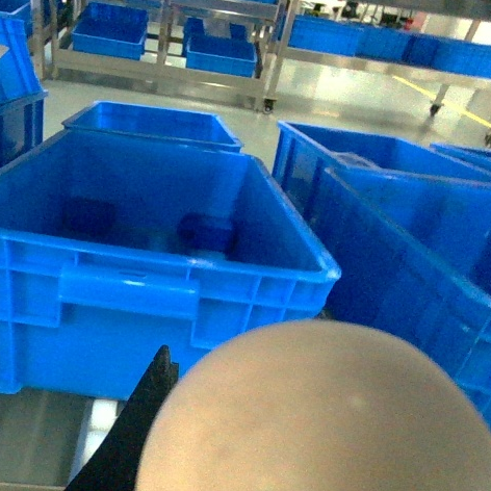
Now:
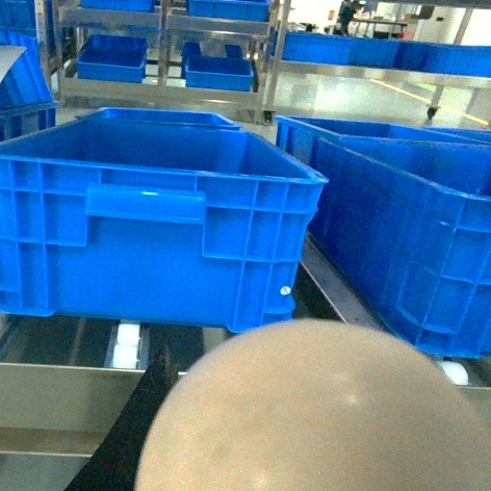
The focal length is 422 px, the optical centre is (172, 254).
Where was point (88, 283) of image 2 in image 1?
[61, 363]
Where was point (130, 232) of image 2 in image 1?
[110, 316]
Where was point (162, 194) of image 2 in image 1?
[148, 284]
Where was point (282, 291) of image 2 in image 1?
hidden
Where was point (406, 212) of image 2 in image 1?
[419, 294]
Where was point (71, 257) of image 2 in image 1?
[41, 336]
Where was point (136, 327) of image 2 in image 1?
[113, 405]
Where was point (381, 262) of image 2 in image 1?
hidden
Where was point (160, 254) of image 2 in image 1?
[143, 340]
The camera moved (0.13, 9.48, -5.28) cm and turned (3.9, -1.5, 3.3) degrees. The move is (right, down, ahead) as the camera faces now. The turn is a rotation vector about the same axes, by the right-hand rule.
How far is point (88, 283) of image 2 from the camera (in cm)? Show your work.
Same point in image 1: (61, 363)
Lens distortion: small
With the camera's turn undone = (61, 363) rotated by (-3.9, 1.5, -3.3) degrees = (78, 399)
Parallax in y = 399 − 283 = 116 px
Pixels from centre = 399 − 254 = 145 px
Depth = (focal length × move down − pixels from centre × move ahead) / parallax = (422 × 9.48 − 145 × (-5.28)) / 116 = (4000.56 − (-765.6)) / 116 = 4766.16 / 116 = 41.1 cm
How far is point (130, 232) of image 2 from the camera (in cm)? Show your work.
Same point in image 1: (110, 316)
Lens distortion: small
With the camera's turn undone = (110, 316) rotated by (-3.9, 1.5, -3.3) degrees = (125, 349)
Parallax in y = 349 − 232 = 117 px
Pixels from centre = 349 − 254 = 95 px
Depth = (focal length × move down − pixels from centre × move ahead) / parallax = (422 × 9.48 − 95 × (-5.28)) / 117 = (4000.56 − (-501.6)) / 117 = 4502.16 / 117 = 38.5 cm
